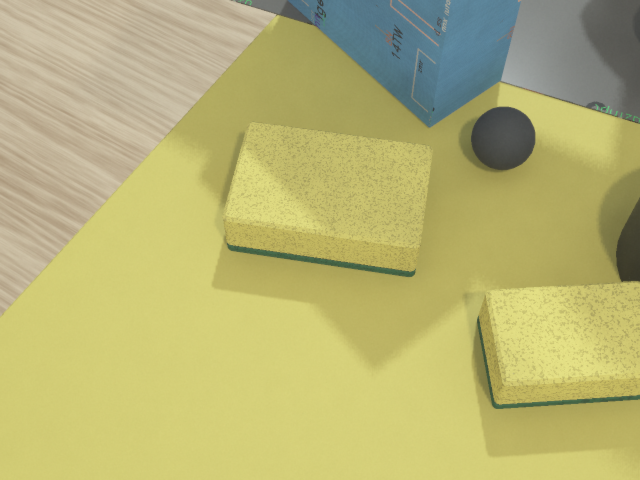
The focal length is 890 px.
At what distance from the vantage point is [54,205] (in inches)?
53.73

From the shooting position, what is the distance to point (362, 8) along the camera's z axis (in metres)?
0.573

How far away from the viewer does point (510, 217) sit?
553 millimetres

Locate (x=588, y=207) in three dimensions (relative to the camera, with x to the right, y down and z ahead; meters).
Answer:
(0.168, -0.020, 0.557)

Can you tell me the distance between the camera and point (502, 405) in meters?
0.483

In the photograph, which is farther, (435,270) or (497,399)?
(435,270)

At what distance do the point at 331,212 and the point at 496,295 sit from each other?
0.341ft

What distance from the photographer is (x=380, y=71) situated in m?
0.599

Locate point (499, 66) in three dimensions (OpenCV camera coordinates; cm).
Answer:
(11.9, -11.5, 59.3)

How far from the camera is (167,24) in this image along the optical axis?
5.140ft

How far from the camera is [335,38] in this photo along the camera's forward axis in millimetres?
624

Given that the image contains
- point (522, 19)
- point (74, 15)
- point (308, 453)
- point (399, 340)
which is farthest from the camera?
point (74, 15)

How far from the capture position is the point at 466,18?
51.9cm

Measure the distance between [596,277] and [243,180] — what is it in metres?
0.217

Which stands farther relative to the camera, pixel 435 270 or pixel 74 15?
pixel 74 15

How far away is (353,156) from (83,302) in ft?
0.592

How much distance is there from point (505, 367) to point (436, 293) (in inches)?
3.02
